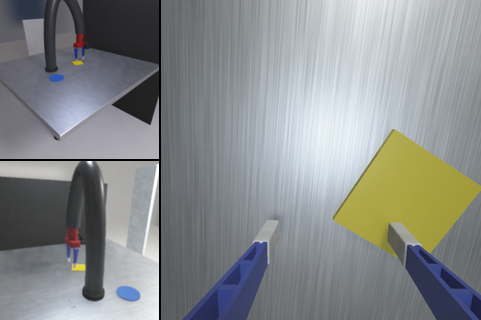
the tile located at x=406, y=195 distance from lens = 11.3 cm.
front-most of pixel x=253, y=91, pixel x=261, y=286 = Pixel x=253, y=91.
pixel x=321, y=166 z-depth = 11.4 cm.
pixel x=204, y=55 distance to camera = 10.3 cm.
